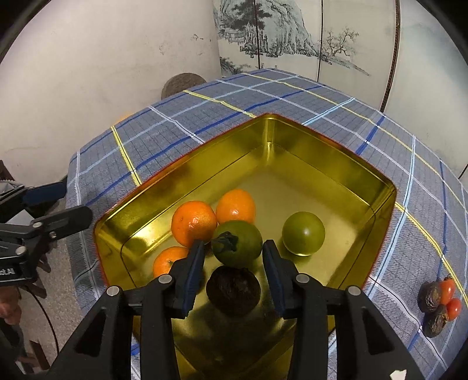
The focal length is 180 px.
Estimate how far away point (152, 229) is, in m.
0.170
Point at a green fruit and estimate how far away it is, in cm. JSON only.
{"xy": [237, 243], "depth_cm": 10.5}
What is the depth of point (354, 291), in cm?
6.1
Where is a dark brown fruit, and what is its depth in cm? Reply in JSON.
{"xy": [233, 289], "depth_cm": 10.8}
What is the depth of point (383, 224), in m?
0.112
